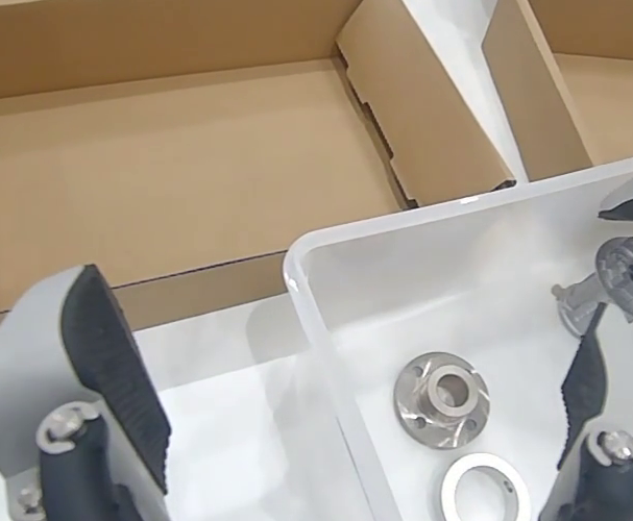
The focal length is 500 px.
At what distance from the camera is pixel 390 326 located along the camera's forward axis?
0.318 metres

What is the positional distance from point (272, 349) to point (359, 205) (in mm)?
126

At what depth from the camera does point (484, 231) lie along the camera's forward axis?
0.918 ft

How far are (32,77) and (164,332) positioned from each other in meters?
0.219

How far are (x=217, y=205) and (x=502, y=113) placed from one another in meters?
0.252

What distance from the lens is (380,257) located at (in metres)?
0.260

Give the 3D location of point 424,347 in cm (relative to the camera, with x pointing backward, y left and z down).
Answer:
(-31.5, -6.9, 5.5)

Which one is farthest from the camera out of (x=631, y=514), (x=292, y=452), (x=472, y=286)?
(x=472, y=286)

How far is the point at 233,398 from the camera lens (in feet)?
0.939

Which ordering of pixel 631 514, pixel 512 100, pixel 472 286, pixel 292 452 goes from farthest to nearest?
pixel 512 100 > pixel 472 286 > pixel 292 452 > pixel 631 514

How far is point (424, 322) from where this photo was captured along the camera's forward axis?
1.061ft

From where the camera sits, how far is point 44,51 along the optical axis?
351 millimetres

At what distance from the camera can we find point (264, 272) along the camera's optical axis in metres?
0.282

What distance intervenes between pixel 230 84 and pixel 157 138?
78 millimetres

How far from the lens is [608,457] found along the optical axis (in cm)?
7.8

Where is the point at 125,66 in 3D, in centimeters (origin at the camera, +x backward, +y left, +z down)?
(-38.0, 14.4, -14.7)

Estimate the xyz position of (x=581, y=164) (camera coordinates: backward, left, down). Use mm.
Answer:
(-325, -174, -63)

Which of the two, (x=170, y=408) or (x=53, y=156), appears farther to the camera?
(x=53, y=156)

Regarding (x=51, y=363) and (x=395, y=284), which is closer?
(x=51, y=363)

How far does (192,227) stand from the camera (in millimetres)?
338

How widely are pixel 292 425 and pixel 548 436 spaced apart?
15.6 cm

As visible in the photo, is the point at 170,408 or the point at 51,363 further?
the point at 170,408

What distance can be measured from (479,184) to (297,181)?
5.14 inches
